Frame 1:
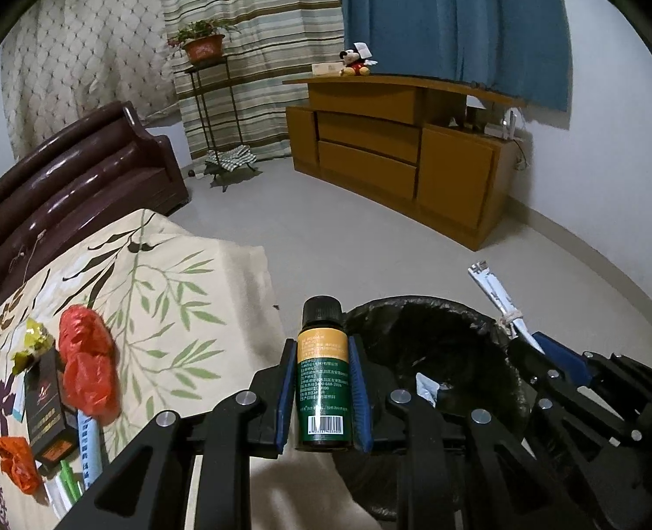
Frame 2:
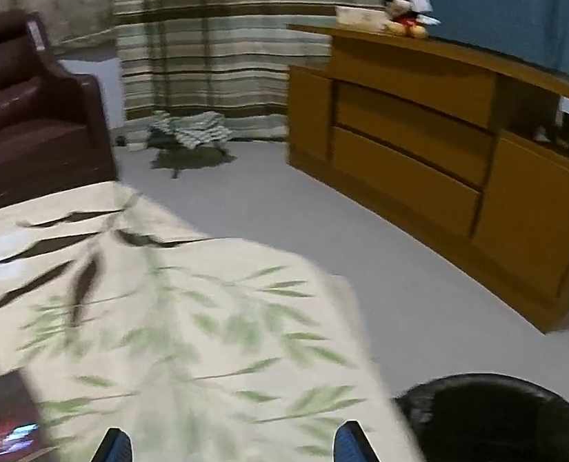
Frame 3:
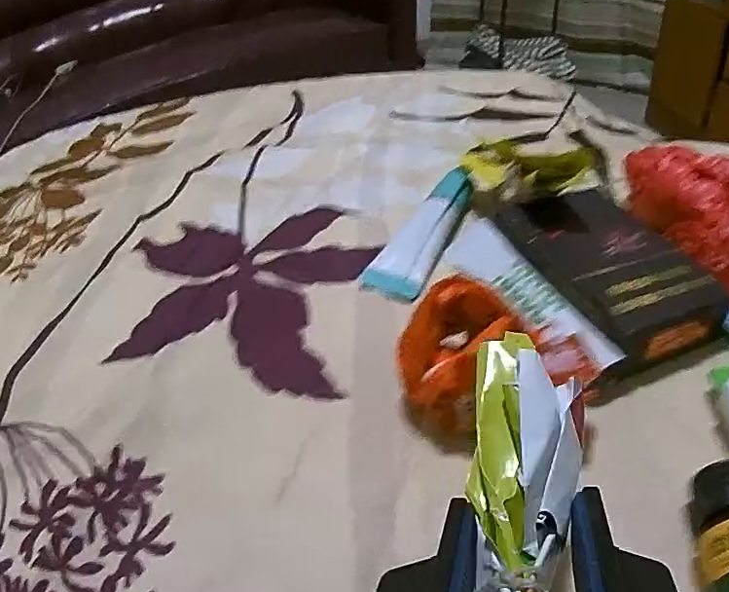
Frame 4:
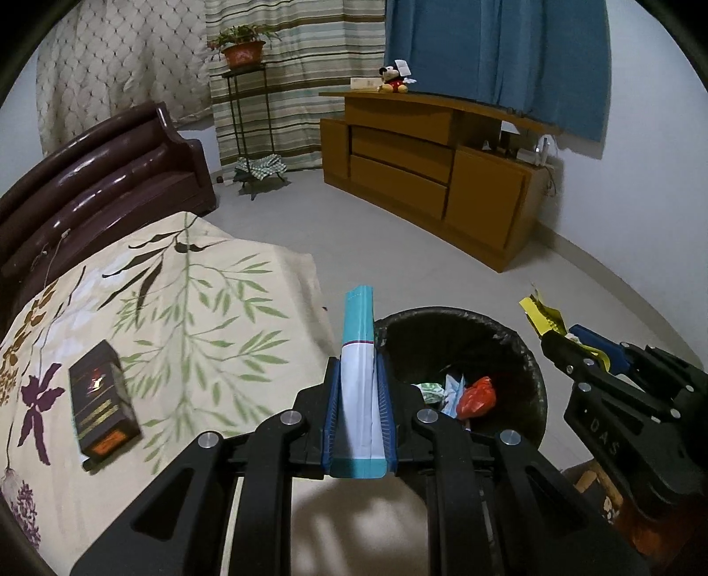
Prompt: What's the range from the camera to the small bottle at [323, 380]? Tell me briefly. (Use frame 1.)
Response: Its depth is about 9.3 cm.

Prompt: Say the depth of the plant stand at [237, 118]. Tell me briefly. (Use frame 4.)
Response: About 154.6 cm.

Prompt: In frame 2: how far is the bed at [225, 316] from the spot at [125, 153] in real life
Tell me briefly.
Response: They're about 222.6 cm apart.

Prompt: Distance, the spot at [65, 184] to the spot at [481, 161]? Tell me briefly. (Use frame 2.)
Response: Approximately 156.0 cm.

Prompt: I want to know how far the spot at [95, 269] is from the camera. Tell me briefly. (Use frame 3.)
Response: I'd say 27.3 cm.

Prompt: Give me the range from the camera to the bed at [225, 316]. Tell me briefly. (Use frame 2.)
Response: 23.4 cm or so.

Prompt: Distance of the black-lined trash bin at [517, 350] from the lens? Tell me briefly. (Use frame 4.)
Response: About 28.6 cm from the camera.

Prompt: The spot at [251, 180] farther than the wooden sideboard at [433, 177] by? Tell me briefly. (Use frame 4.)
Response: The spot at [251, 180] is farther by 57.4 cm.

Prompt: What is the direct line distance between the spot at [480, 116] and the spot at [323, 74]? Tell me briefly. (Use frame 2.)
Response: The distance is about 70.0 cm.

